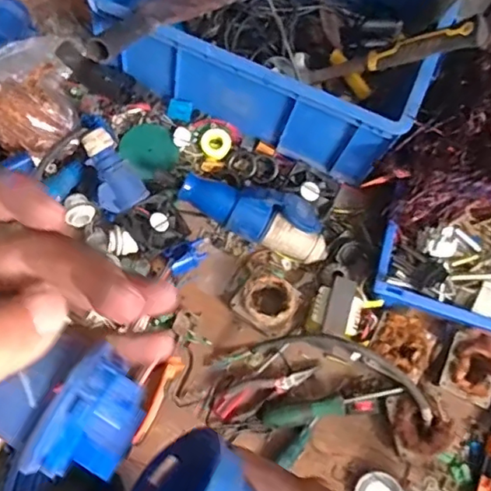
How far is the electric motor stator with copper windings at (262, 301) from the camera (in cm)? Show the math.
Edges: (240, 287), (292, 327)
True span: about 9.4 cm
Span in the image = sqrt((292 - 240)^2 + (327 - 287)^2) = 66 px
Focal length: about 560 px
Distance = focal length * true span / span in the image = 560 * 9.4 / 66 = 79.8 cm
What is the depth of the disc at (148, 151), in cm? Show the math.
Edges: (120, 155), (171, 133)
True span: about 8.9 cm
Span in the image = sqrt((171 - 120)^2 + (155 - 133)^2) = 56 px
Distance = focal length * true span / span in the image = 560 * 8.9 / 56 = 89.0 cm
